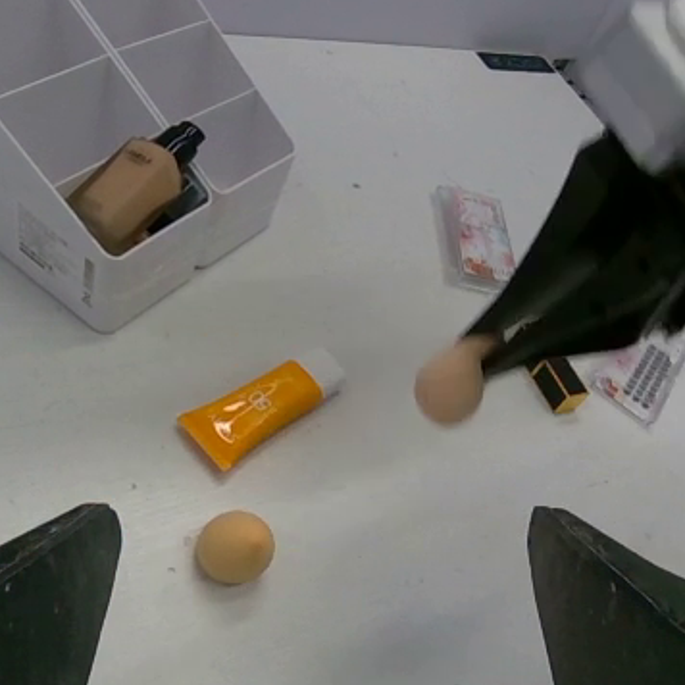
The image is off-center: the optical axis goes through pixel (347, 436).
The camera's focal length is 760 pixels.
Report the 3D vector pointing from the gripper's fingertips to the skin-tone bottle. Axes: x right, y down, z forward. Units: cm. [-12.0, -16.3, 28.7]
